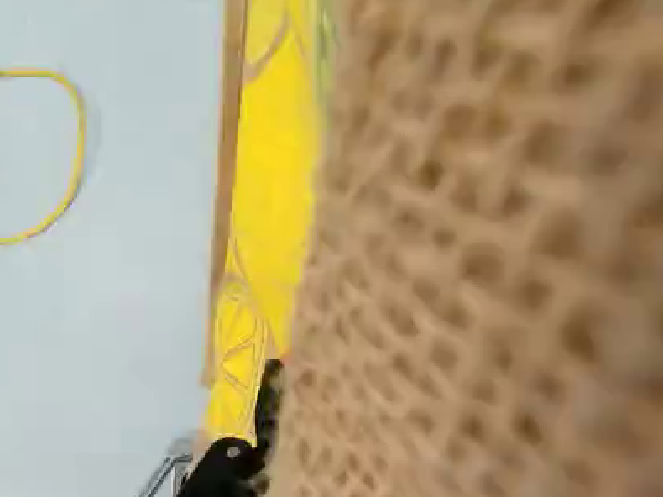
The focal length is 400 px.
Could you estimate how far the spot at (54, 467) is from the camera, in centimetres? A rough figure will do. roughly 87 centimetres
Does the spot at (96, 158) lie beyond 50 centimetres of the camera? yes
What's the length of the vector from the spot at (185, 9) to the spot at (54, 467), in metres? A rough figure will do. roughly 1.02 metres
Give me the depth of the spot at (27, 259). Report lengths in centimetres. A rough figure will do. roughly 82 centimetres
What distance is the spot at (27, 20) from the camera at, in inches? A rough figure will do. roughly 30 inches
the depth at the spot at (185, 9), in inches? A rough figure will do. roughly 29 inches
